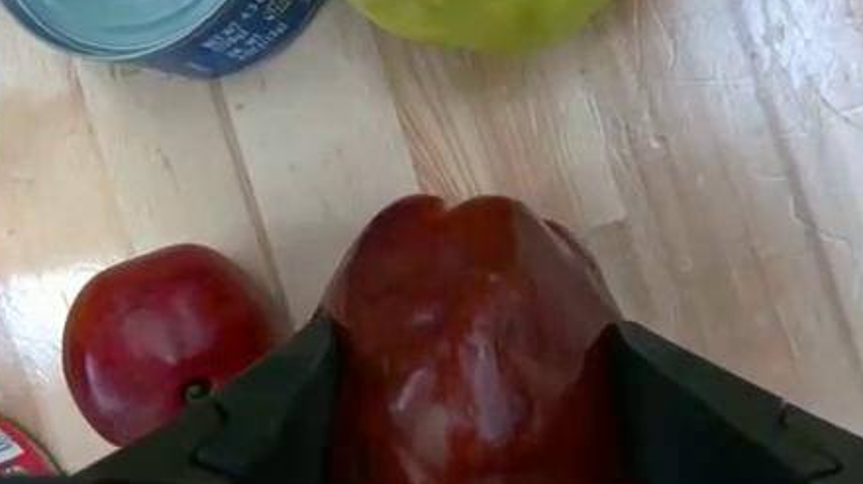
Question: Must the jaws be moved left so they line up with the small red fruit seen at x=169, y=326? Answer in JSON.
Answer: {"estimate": true}

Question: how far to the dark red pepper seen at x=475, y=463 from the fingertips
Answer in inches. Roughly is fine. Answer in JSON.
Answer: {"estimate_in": 1}

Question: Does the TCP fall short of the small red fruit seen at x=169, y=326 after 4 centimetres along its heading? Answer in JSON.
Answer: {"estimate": false}

